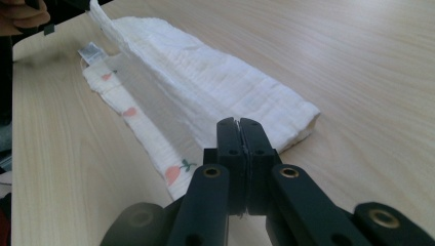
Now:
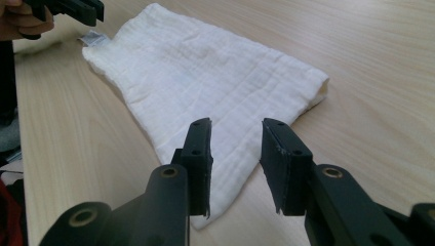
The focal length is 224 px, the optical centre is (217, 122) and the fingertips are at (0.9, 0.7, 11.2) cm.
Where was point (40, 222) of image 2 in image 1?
out of view
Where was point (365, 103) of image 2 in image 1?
[351, 141]
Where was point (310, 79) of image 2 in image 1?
[304, 110]
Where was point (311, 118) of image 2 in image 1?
[297, 153]
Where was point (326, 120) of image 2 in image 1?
[312, 157]
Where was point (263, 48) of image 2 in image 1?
[260, 74]
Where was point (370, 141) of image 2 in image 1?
[352, 183]
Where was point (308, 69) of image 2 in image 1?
[301, 100]
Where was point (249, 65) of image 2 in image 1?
[246, 86]
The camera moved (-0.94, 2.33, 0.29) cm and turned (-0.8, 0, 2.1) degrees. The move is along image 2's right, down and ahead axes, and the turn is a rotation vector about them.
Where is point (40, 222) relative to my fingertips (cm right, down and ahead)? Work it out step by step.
Match in image 1: out of view, so can't triangulate
Depth by eye ≈ 16.6 cm
Right of the camera = (x - centre x) · depth / focal length = (40 - 217) · 16.6 / 224 = -13.1 cm
Down from the camera = (y - centre y) · depth / focal length = (222 - 122) · 16.6 / 224 = 7.4 cm
From the fingertips = (right, down, depth) - fingertips = (-13.1, 7.4, 16.6) - (0.9, 0.7, 11.2) = (-14.0, 6.7, 5.4) cm
Would closing now pinch that exact spot? no
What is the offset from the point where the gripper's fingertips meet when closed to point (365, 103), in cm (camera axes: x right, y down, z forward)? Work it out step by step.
Match in image 1: (351, 141)
Lens distortion: small
With the camera's turn undone = (351, 141) rotated by (0.8, 0, -2.1) degrees = (351, 133)
Shift in y = 133 - 103 = 30 px
Pixels from centre = 133 - 122 = 11 px
Depth = (focal length · move down - pixels from centre · move ahead) / shift = (224 · 2.33 - 11 · 0.29) / 30 = (521.92 - 3.19) / 30 = 518.73 / 30 = 17.3 cm
Right of the camera ≈ 11.6 cm
Down from the camera ≈ -1.5 cm
From the fingertips = (right, down, depth) - fingertips = (11.6, -1.5, 17.3) - (0.9, 0.7, 11.2) = (10.7, -2.2, 6.1) cm
Would closing now pinch that exact spot? no
